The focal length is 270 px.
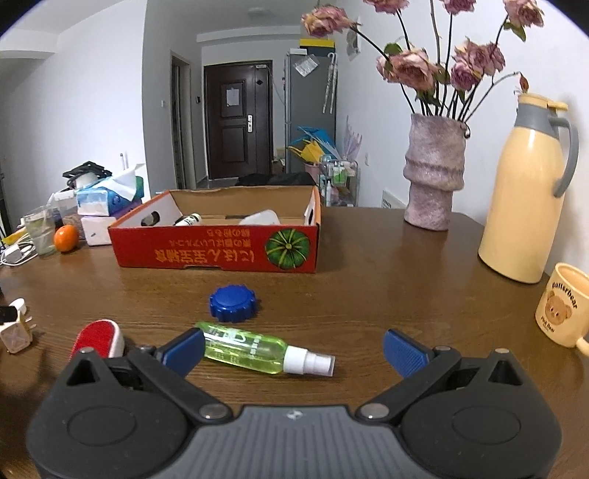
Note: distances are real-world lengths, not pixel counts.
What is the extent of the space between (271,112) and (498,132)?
4.287 metres

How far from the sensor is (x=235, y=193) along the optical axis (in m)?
0.545

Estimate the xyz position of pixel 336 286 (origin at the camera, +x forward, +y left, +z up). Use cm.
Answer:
(34.7, -5.2, -2.6)

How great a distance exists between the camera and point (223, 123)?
4.097 m

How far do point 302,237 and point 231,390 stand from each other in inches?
8.07

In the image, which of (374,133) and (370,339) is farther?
(374,133)

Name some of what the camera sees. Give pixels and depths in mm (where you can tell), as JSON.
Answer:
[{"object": "vase", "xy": [434, 173], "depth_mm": 462}, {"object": "bear mug", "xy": [563, 306]}, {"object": "blue cap", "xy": [233, 303], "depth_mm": 286}, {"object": "red cardboard box", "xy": [217, 254], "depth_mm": 364}, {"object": "red lint brush", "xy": [98, 337], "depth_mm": 210}, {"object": "green spray bottle", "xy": [254, 348], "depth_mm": 216}]

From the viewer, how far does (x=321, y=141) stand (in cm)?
230.7

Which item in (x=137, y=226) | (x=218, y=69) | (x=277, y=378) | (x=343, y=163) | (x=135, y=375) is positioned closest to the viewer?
(x=135, y=375)

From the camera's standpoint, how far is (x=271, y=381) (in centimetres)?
21.8

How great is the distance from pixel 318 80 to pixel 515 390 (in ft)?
10.305

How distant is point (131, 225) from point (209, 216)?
7.62 inches

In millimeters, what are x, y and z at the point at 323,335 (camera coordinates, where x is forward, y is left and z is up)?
(268, -27, -70)

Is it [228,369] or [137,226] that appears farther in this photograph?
[137,226]

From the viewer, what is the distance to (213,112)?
13.058 feet

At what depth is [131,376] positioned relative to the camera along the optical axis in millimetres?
73

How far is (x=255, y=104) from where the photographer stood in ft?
13.089

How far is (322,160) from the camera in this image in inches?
86.03
